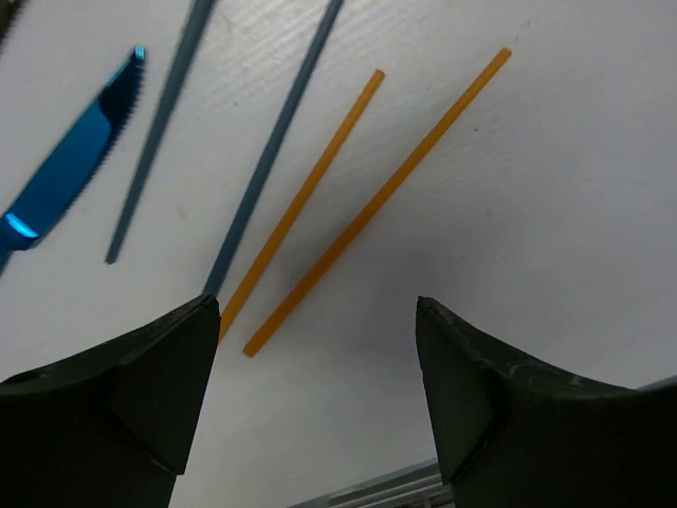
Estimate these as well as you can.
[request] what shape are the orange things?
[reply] they're long, thin and straight, like sticks.
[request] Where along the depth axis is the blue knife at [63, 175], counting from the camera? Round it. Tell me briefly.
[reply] About 19 centimetres.
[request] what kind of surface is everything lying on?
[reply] a plain whitish surface
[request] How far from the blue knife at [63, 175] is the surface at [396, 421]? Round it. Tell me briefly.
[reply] Roughly 22 centimetres in a straight line.
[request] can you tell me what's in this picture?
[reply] a gripper's two dark fingers are over a pale surface with two orange sticks, a couple of dark blue-grey sticks and a shiny blue knife with a serrated edge.
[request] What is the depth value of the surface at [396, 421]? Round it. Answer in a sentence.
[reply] It's about 24 centimetres away.
